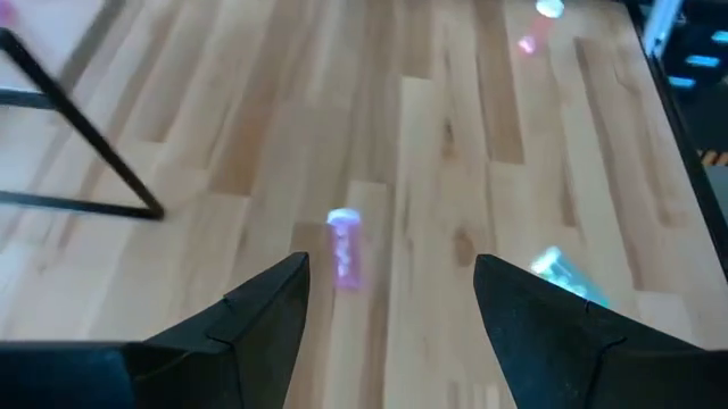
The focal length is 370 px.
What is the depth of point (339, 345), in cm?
28.7
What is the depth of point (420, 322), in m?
0.30
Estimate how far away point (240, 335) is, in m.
0.06
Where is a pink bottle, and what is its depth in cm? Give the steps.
Location: (345, 220)
Opposite edges: (343, 208), (344, 287)
Apparent span = sqrt((344 - 343)^2 + (287 - 208)^2) = 79 px
Physical span ≈ 6.8 cm
Distance = focal length * physical span / apparent span = 370 * 6.8 / 79 = 31.8 cm
